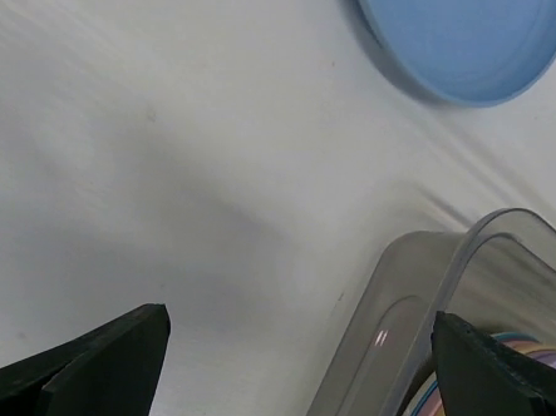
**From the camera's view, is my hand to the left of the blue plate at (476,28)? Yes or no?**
Yes

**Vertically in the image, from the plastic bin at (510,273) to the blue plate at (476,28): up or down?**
Up

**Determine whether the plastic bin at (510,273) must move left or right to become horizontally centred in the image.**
Left

